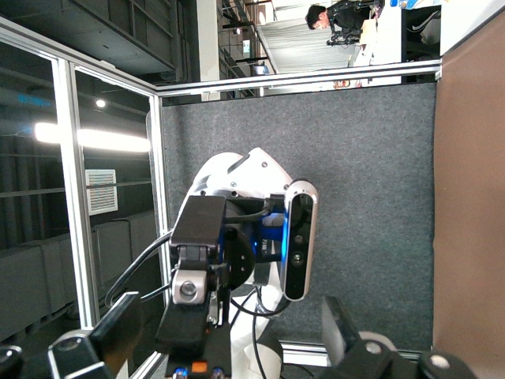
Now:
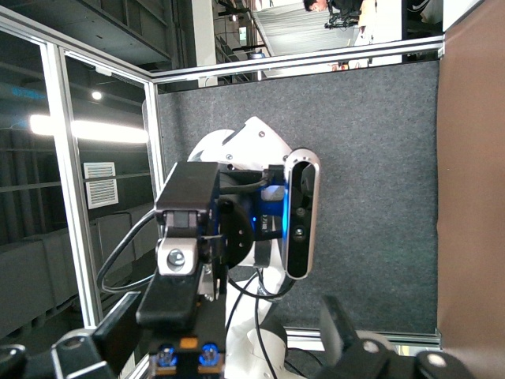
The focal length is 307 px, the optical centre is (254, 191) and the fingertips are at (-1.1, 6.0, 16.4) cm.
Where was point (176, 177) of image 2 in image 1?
[187, 212]
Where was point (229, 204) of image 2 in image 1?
[232, 231]
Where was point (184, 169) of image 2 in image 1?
[194, 204]
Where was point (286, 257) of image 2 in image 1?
[284, 280]
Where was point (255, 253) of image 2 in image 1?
[254, 273]
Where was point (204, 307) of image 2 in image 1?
[211, 333]
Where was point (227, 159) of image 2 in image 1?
[231, 186]
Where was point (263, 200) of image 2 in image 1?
[263, 226]
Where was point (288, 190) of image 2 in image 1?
[287, 219]
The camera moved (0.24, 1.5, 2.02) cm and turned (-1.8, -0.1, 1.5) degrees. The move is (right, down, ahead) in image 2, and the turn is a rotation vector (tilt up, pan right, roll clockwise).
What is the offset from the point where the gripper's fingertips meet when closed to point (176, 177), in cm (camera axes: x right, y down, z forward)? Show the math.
Same point in image 1: (187, 212)
Lens distortion: small
Without the rotation = (187, 212) rotated by (1.8, 0.1, -1.5) degrees = (188, 204)
Parallax in y = 204 - 177 = 27 px
Pixels from centre = 204 - 191 = 13 px
Depth = (focal length * move down - pixels from centre * move ahead) / parallax = (307 * 1.5 - 13 * 2.02) / 27 = (460.5 - 26.26) / 27 = 434.24 / 27 = 16.1 cm
Right of the camera = (x - centre x) * depth / focal length = (176 - 254) * 16.1 / 307 = -4.1 cm
Down from the camera = (y - centre y) * depth / focal length = (177 - 191) * 16.1 / 307 = -0.7 cm
From the fingertips = (right, down, depth) - fingertips = (-4.1, -0.7, 16.1) - (-1.1, 6.0, 16.4) = (-3.0, -6.7, -0.3) cm
Between the fingers? no
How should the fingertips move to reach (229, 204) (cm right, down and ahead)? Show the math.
Same point in image 1: (232, 231)
Lens distortion: small
Without the rotation = (232, 231) rotated by (1.8, 0.1, -1.5) degrees = (234, 222)
Parallax in y = 222 - 204 = 18 px
Pixels from centre = 222 - 191 = 31 px
Depth = (focal length * move down - pixels from centre * move ahead) / parallax = (307 * 1.5 - 31 * 2.02) / 18 = (460.5 - 62.62) / 18 = 397.88 / 18 = 22.1 cm
Right of the camera = (x - centre x) * depth / focal length = (229 - 254) * 22.1 / 307 = -1.8 cm
Down from the camera = (y - centre y) * depth / focal length = (204 - 191) * 22.1 / 307 = 0.9 cm
From the fingertips = (right, down, depth) - fingertips = (-1.8, 0.9, 22.1) - (-1.1, 6.0, 16.4) = (-0.7, -5.1, 5.7) cm
Between the fingers? no
